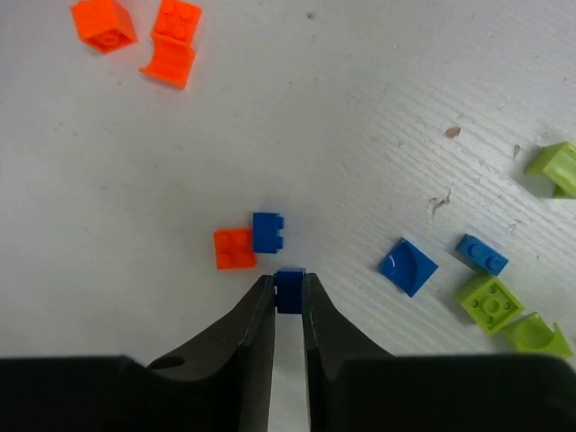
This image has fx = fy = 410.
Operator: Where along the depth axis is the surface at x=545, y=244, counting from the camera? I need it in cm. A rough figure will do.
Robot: 15 centimetres.
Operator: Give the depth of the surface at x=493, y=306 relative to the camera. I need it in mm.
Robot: 143 millimetres.
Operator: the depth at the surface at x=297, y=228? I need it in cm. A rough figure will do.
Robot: 16 centimetres.
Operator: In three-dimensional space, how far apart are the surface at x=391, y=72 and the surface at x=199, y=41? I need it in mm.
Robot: 77 millimetres.
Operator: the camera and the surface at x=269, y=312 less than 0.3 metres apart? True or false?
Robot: True.
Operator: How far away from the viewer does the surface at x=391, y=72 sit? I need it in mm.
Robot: 156 millimetres.
